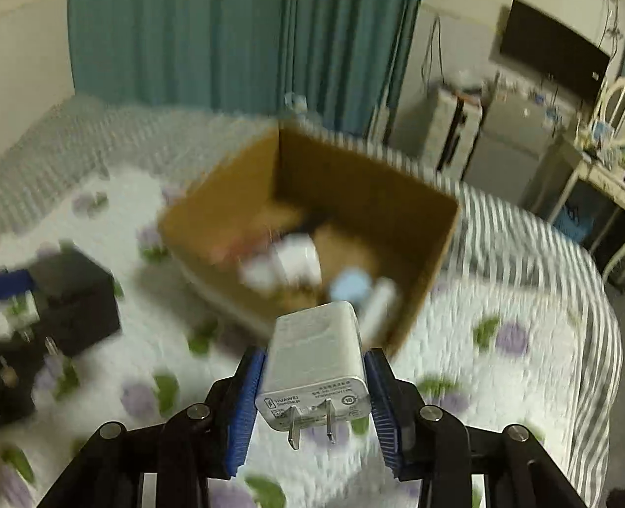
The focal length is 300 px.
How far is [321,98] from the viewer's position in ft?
6.893

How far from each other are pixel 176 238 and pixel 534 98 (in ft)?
6.190

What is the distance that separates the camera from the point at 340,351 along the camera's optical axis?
101 mm

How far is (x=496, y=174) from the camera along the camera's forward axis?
1526mm

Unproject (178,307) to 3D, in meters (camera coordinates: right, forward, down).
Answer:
(-0.145, 0.301, 0.056)

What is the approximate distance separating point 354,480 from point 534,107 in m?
1.838

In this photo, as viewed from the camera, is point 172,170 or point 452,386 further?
point 172,170

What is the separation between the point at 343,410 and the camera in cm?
9.2

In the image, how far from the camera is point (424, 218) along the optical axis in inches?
12.29

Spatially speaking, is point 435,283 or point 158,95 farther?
point 158,95

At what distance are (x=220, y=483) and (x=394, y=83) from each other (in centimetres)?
222.3

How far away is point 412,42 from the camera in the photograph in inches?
61.38

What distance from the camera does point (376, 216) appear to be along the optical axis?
0.351 metres

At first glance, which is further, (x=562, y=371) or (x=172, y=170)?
(x=172, y=170)

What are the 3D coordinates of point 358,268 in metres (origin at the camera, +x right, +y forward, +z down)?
(0.051, 0.338, 0.015)

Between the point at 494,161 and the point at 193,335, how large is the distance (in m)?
1.798

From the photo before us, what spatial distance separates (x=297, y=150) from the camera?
34.1 cm
